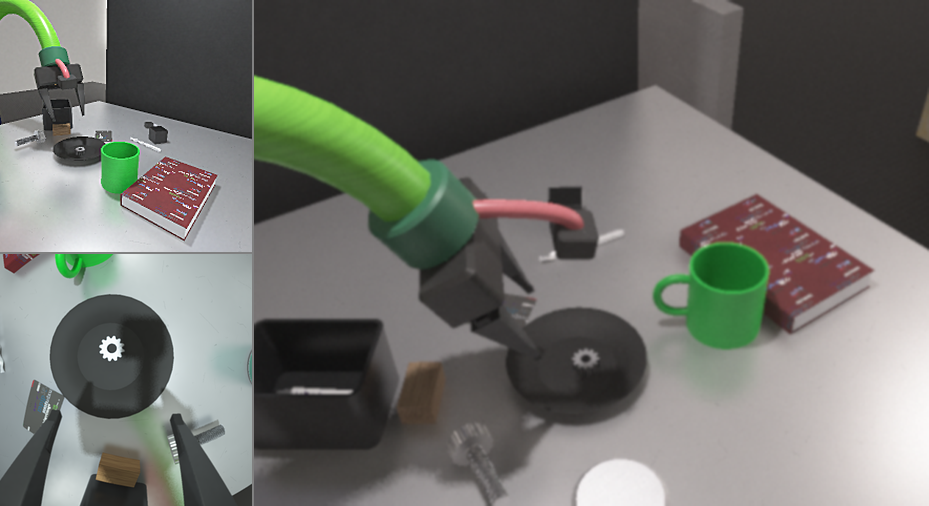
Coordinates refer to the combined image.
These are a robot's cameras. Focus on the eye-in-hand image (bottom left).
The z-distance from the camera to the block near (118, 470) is 6.7 in.
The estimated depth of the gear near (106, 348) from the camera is 6.2 in.
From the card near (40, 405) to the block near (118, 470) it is 5.4 in.
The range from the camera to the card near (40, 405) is 7.4 in.
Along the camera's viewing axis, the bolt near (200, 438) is 6.4 in out.
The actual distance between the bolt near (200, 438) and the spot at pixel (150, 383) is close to 3.7 in.
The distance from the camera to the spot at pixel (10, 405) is 7.6 in.
